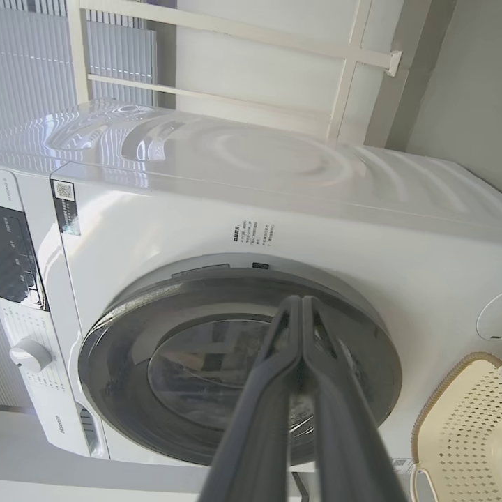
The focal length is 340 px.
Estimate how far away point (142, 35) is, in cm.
100.4
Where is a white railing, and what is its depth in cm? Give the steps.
Position in the image: (351, 53)
Edge pixels: (73, 69), (397, 69)
Size in the image = 397 - 73 = 324 px
Actual size ~ 96.7 cm
Depth = focal length * actual size / size in the image = 340 * 96.7 / 324 = 101.5 cm
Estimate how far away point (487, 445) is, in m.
0.58
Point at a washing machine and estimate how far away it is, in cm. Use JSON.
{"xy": [160, 218], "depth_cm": 39.1}
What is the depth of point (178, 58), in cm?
104.3
